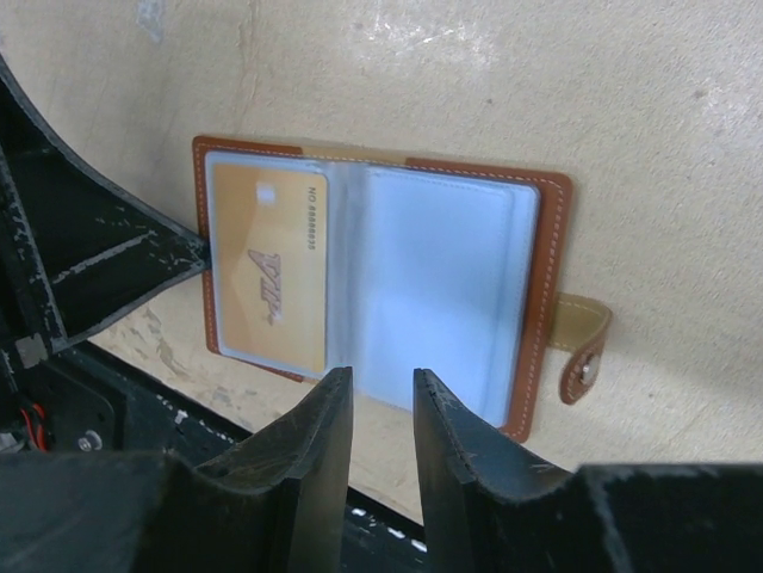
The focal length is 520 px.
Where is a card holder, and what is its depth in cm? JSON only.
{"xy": [442, 301], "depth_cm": 19.1}
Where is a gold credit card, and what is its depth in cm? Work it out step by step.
Location: (271, 214)
Endpoints: (267, 359), (270, 168)
Size in the image = sqrt((270 - 267)^2 + (359 - 168)^2) = 191 px
True size: about 8.5 cm
Distance from the camera = focal length * true size / size in the image = 520 * 8.5 / 191 = 23.1 cm
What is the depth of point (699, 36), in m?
0.145
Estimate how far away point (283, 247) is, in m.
0.214
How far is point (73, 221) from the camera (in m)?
0.178
